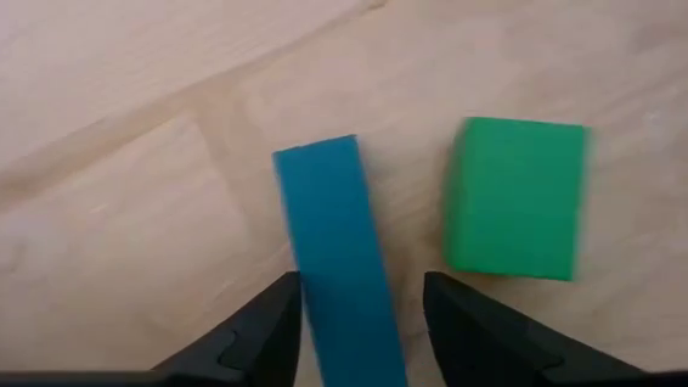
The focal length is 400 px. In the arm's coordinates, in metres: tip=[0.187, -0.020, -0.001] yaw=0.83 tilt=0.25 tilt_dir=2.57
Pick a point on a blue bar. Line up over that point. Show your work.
Blue bar: at (338, 261)
Spot straight below the gripper: (359, 292)
Offset right in the image ≈ -0.006 m
Offset up in the image ≈ 0.009 m
Image right, in the arm's axes = (cos(yaw), sin(yaw)) = (cos(0.83), sin(0.83)) = (0.675, 0.738)
Image up, in the arm's axes = (-sin(yaw), cos(yaw)) = (-0.738, 0.675)
Move = offset right × image right + offset up × image up = -0.006 × (0.675, 0.738) + 0.009 × (-0.738, 0.675) = (-0.011, 0.002) m
Goal = tip + move = (0.187, -0.020) + (-0.011, 0.002) = (0.176, -0.018) m
Distance to move = √((-0.011)² + 0.002²) = 0.011 m
Lined up to begin with (within 0.02 m)? 0.011 < 0.02, so yes
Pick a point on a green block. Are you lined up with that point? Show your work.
Green block: at (514, 196)
Spot straight below the gripper: (359, 292)
Offset right in the image ≈ 0.038 m
Offset up in the image ≈ 0.027 m
Image right, in the arm's axes = (cos(yaw), sin(yaw)) = (cos(0.83), sin(0.83)) = (0.675, 0.738)
Image up, in the arm's axes = (-sin(yaw), cos(yaw)) = (-0.738, 0.675)
Move = offset right × image right + offset up × image up = 0.038 × (0.675, 0.738) + 0.027 × (-0.738, 0.675) = (0.006, 0.046) m
Goal = tip + move = (0.187, -0.020) + (0.006, 0.046) = (0.193, 0.026) m
Distance to move = √(0.006² + 0.046²) = 0.046 m
Lined up (within 0.02 m)? 0.046 ≥ 0.02, so no
